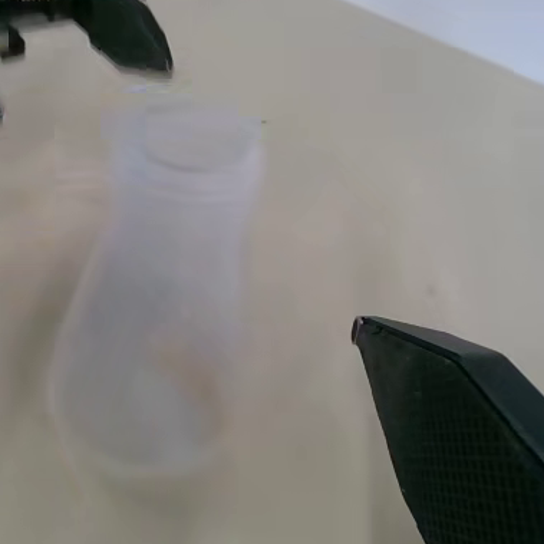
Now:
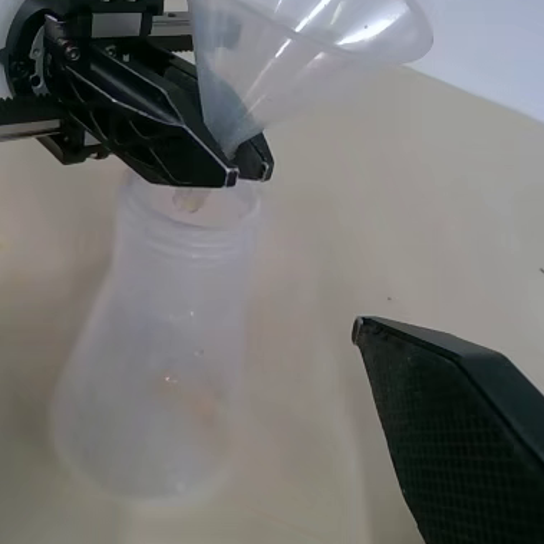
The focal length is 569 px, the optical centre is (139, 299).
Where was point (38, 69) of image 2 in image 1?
moved
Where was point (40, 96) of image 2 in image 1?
moved
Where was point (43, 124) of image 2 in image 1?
moved
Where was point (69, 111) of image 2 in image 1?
moved
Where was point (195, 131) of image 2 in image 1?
moved
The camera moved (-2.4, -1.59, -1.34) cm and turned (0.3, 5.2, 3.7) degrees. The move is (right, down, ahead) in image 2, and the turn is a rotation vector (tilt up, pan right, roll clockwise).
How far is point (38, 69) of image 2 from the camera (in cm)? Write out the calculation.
In image 1: it moved, so can't triangulate
Estimated depth ≈ 19.2 cm
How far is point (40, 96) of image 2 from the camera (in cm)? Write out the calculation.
In image 1: it moved, so can't triangulate
Estimated depth ≈ 19.2 cm
